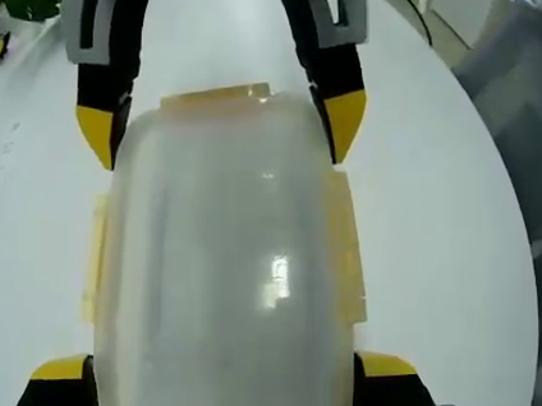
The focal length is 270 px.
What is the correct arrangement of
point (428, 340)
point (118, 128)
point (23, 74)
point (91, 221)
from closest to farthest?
1. point (118, 128)
2. point (428, 340)
3. point (91, 221)
4. point (23, 74)

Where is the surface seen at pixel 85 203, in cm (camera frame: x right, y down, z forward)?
(-15.7, -0.3, 19.3)

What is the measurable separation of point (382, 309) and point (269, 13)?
1.217ft

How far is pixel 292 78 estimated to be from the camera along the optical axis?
24.5 centimetres

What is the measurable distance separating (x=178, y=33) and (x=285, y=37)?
0.470 feet

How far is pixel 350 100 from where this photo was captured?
0.121 metres

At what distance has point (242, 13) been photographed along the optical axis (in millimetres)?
315

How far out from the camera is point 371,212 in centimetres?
18.5

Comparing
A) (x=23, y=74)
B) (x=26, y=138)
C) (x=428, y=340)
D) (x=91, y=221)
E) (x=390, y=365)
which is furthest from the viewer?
(x=23, y=74)

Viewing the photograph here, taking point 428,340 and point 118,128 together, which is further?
point 428,340

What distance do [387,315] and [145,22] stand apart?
491 millimetres

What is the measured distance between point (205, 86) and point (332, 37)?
176 millimetres

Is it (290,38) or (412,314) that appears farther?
(290,38)

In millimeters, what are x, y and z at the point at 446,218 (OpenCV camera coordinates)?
(141, 8, 183)

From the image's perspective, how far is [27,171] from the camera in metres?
0.215

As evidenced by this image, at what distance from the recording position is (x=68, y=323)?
0.489ft

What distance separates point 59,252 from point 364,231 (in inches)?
9.53

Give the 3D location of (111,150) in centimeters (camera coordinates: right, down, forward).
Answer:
(-8.5, -3.1, 12.8)

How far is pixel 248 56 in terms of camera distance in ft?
0.863

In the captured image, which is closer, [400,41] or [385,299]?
[385,299]

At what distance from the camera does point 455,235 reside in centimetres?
17.7

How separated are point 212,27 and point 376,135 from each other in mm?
251

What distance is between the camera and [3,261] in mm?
169
